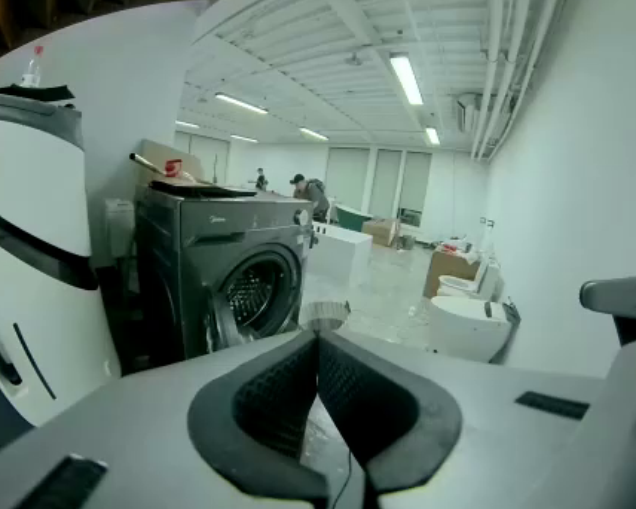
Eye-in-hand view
Operator: Is the machine @ <228, 276> or is the surface at <205, 42> the farther one from the camera?
Robot: surface at <205, 42>
Operator: Let me know how far beyond the surface at <250, 259> the surface at <324, 81> sits along the viewing direction. In m, please. Number only.
Robot: 2.47
Operator: Camera distance of the surface at <468, 273>? In m, please. Number only.
Robot: 2.71
Operator: From this vantage point, how far off is the surface at <508, 323>? In m, please. Number only.
Robot: 1.47
